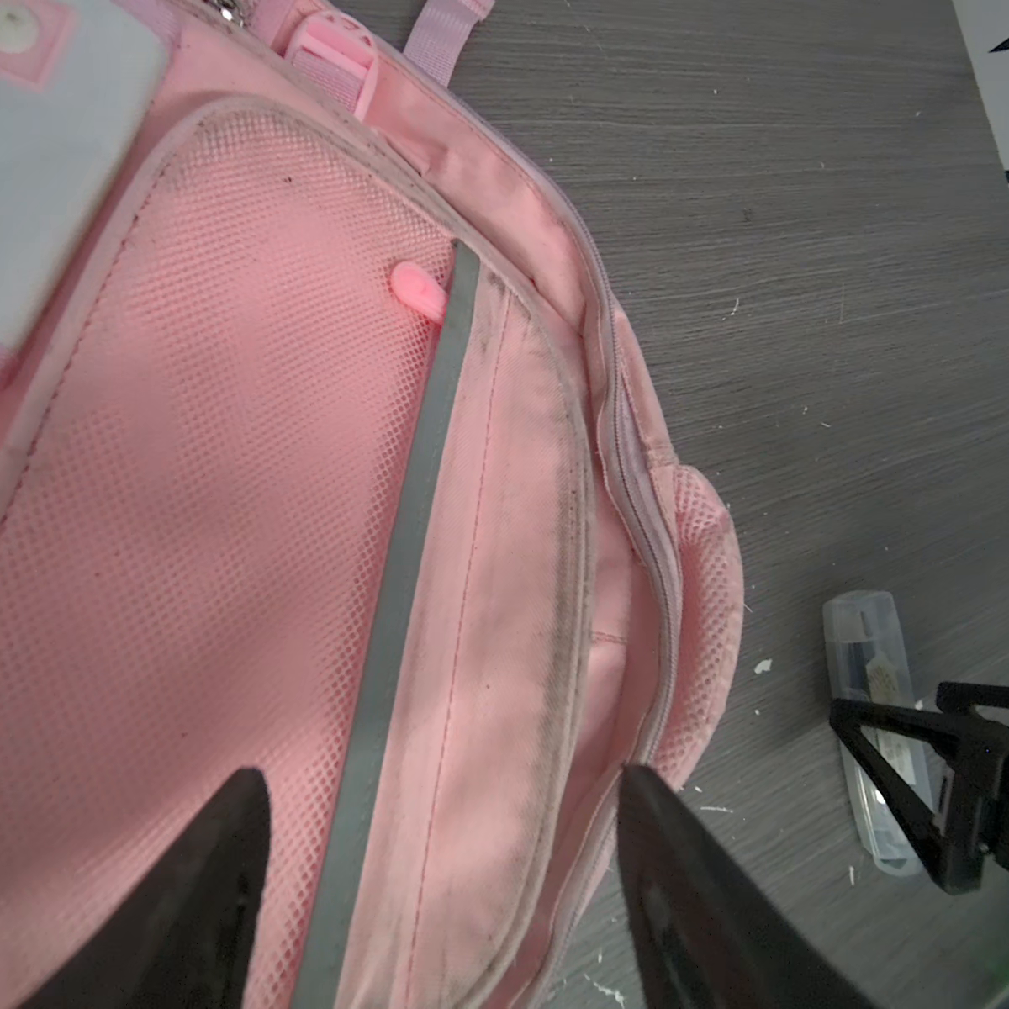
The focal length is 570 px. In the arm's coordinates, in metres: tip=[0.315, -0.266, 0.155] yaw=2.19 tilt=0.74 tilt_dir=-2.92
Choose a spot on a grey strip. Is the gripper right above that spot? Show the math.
Grey strip: at (386, 646)
Where the gripper would land: (360, 745)
Offset right in the picture ≈ 0.008 m
Offset up in the picture ≈ 0.023 m
Picture right, in the arm's axes = (cos(yaw), sin(yaw)) = (cos(2.19), sin(2.19)) = (-0.580, 0.814)
Picture up, in the arm's axes = (-sin(yaw), cos(yaw)) = (-0.814, -0.580)
Move = offset right × picture right + offset up × picture up = 0.008 × (-0.580, 0.814) + 0.023 × (-0.814, -0.580) = (-0.023, -0.007) m
New position = tip + move = (0.315, -0.266) + (-0.023, -0.007) = (0.292, -0.273) m
Length of the move = √((-0.023)² + (-0.007)²) = 0.024 m
Lined up (within 0.02 m)? 0.024 ≥ 0.02, so no
